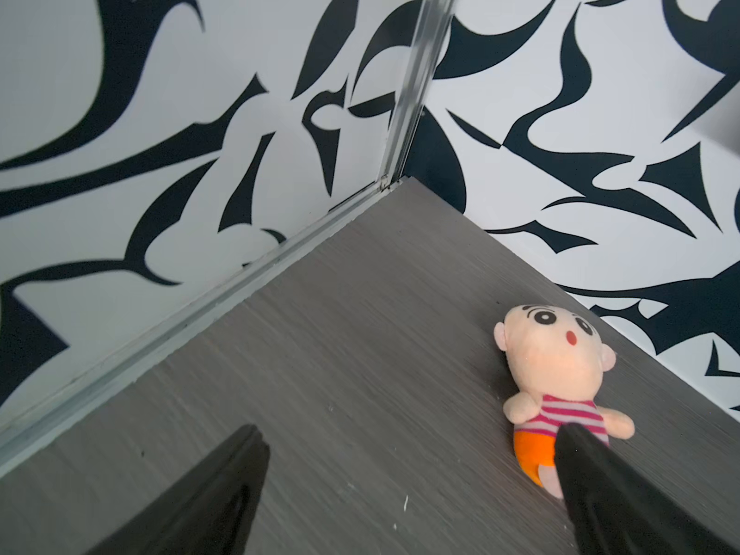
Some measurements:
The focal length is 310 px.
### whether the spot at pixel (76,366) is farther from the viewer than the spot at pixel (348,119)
nope

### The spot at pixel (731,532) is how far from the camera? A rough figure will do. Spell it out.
thirty-two centimetres

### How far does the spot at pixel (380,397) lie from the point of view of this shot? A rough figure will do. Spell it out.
thirty-three centimetres

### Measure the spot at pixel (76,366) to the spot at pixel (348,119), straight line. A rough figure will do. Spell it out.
thirty-seven centimetres

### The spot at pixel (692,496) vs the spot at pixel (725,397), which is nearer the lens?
the spot at pixel (692,496)

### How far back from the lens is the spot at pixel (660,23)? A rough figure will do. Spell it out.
twenty-nine centimetres

